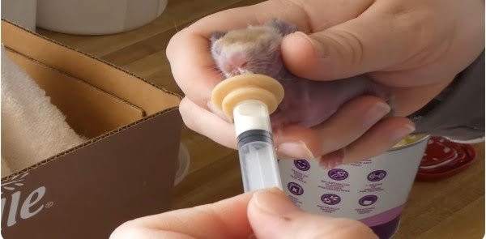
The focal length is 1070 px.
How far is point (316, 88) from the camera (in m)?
0.535
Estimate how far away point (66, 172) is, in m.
0.710
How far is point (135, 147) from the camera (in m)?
0.754
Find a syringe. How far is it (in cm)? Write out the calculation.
Position in the image: (253, 125)
Opposite edges: (244, 74), (263, 188)
Size in pixels = √((263 − 244)² + (188 − 74)²) = 116 px
Real size ≈ 5.2 cm
Distance = focal length × real size ÷ size in pixels = 1070 × 5.2 ÷ 116 = 48.0 cm
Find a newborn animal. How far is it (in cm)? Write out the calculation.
Position in the image: (272, 65)
Opposite edges: (212, 34), (387, 99)
Size in pixels = √((387 − 212)² + (99 − 34)²) = 187 px
Real size ≈ 9.1 cm
Distance = focal length × real size ÷ size in pixels = 1070 × 9.1 ÷ 187 = 52.1 cm
